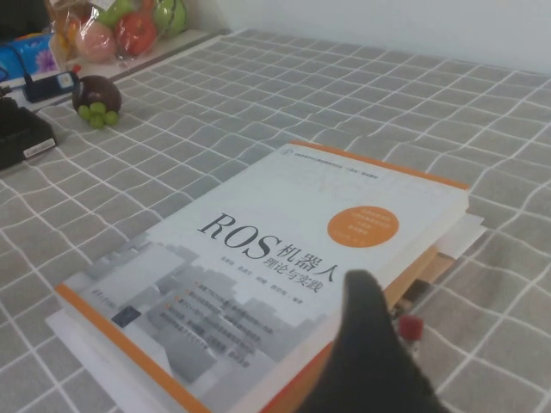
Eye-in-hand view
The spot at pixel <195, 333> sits 32 centimeters from the camera.
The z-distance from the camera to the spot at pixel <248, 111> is 69 centimeters.
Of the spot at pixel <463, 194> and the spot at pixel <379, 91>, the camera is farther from the spot at pixel <379, 91>.
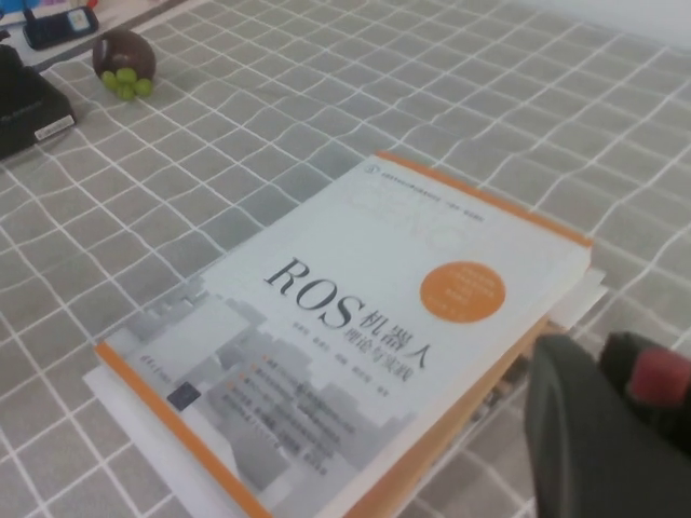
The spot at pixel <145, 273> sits 51 centimeters from the camera.
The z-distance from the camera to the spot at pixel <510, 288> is 40 centimeters.
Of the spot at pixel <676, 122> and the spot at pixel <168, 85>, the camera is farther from the spot at pixel <168, 85>.
